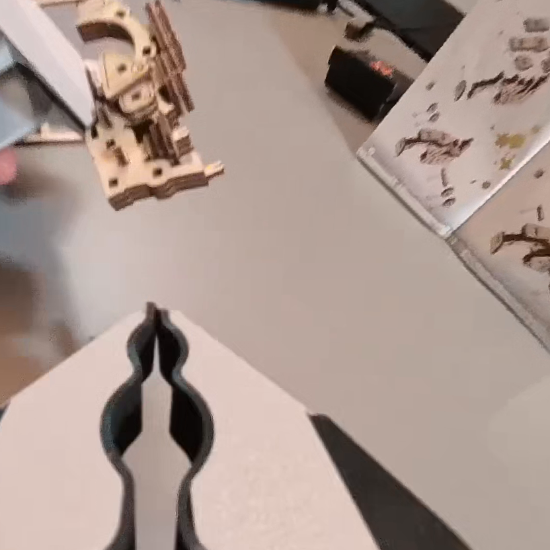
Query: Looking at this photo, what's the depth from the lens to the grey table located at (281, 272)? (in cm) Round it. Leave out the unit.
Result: 29
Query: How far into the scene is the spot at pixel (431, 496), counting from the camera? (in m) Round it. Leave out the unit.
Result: 0.23
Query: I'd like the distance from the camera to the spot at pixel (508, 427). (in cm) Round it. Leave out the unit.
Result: 26
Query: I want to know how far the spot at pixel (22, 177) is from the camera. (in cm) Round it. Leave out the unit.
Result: 29
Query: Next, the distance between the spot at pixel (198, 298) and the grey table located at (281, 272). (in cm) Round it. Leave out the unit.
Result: 5
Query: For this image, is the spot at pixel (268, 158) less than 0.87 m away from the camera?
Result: Yep.
